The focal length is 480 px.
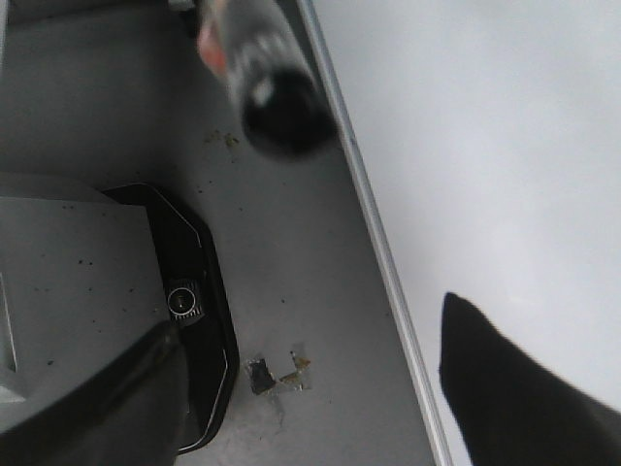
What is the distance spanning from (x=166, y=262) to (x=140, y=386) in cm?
85.4

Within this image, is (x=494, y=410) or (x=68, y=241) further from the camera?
(x=68, y=241)

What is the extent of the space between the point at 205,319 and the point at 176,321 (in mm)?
73

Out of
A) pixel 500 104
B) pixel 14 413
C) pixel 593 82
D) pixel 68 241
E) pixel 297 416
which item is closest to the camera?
pixel 593 82

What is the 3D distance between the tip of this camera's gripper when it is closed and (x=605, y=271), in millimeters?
236

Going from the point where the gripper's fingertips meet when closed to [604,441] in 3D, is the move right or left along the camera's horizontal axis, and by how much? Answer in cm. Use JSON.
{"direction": "right", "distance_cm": 3.6}

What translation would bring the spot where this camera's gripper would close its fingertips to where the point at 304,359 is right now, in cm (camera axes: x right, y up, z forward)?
(-1.0, -26.5, 91.7)

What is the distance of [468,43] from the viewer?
0.334 metres

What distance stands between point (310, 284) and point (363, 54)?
2.338ft

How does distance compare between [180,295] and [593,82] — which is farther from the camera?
[180,295]

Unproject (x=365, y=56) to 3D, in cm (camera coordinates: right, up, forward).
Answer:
(5.0, 14.2, 41.2)

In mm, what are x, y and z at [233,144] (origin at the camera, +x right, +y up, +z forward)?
(-174, 182, 1119)

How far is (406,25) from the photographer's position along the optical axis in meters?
0.374

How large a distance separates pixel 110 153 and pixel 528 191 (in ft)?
3.217

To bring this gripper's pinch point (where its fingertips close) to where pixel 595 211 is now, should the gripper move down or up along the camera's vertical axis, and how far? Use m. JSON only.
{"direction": "up", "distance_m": 0.038}

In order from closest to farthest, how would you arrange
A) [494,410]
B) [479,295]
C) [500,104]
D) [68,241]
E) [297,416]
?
[494,410] → [500,104] → [479,295] → [68,241] → [297,416]

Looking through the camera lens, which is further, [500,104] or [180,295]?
[180,295]

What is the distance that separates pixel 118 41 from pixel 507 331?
1.113 m

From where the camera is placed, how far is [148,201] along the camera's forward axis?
3.082 feet

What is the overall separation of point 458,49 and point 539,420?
31.7cm

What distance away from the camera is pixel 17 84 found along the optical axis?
109.6 cm

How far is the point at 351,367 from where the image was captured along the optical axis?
1.035m

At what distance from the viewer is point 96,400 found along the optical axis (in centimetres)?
7.8

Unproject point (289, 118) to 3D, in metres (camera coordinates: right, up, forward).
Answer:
(-0.004, 0.022, 0.104)

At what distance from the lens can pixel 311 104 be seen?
0.344ft

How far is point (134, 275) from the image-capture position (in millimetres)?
771

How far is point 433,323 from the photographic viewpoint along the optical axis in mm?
387
